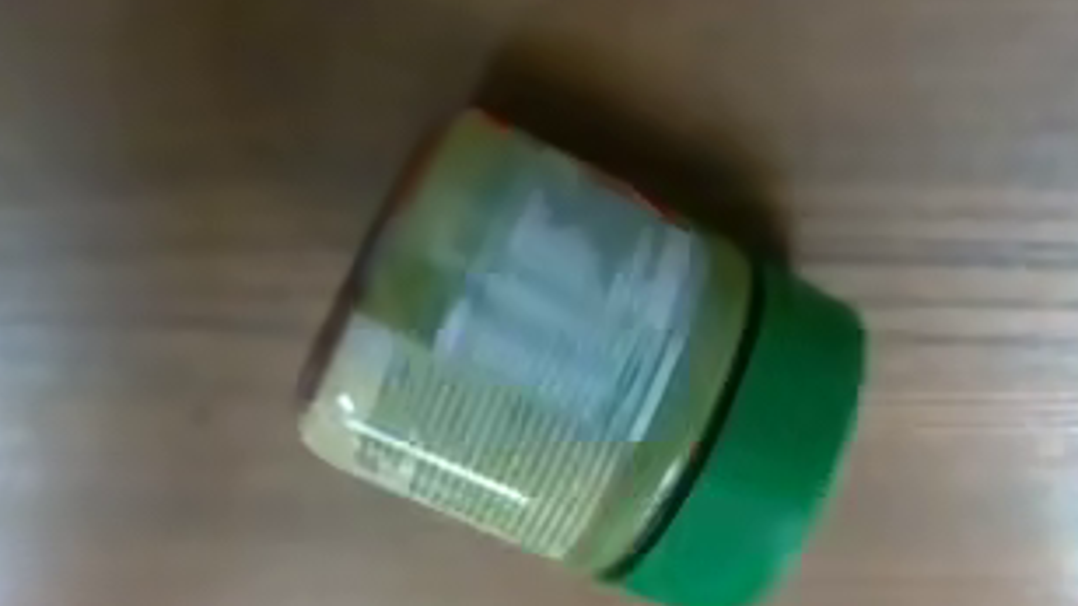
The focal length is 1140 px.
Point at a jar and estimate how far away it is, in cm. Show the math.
Location: (568, 401)
Endpoints: (354, 259), (826, 496)
Size in pixels = √((826 - 354)² + (496 - 259)²) = 528 px
True size ≈ 9.0 cm
Distance = focal length × true size / size in pixels = 1140 × 9.0 / 528 = 19.4 cm
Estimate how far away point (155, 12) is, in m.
0.22
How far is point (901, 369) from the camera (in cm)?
24.7
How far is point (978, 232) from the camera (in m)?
0.23
